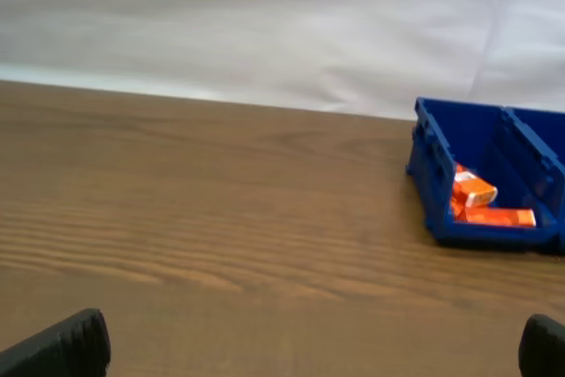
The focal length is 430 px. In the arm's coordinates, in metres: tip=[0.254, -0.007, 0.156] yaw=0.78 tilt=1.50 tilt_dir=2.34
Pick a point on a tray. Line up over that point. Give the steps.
Tray: at (427, 181)
Where the gripper would land: below the picture
Gap right in the picture: about 0.113 m
Gap up in the picture: about 0.296 m
Picture right, in the arm's axes = (cos(yaw), sin(yaw)) = (cos(0.78), sin(0.78)) = (0.711, 0.703)
Picture up, in the arm's axes = (-sin(yaw), cos(yaw)) = (-0.703, 0.711)
Move = gap right * picture right + gap up * picture up = 0.113 * (0.711, 0.703) + 0.296 * (-0.703, 0.711) = (-0.128, 0.290) m
Goal = tip + move = (0.254, -0.007) + (-0.128, 0.290) = (0.126, 0.283) m
Length of the move = sqrt((-0.128)^2 + 0.290^2) = 0.317 m
Lined up to begin with (within 0.02 m)? 0.317 >= 0.02, so no
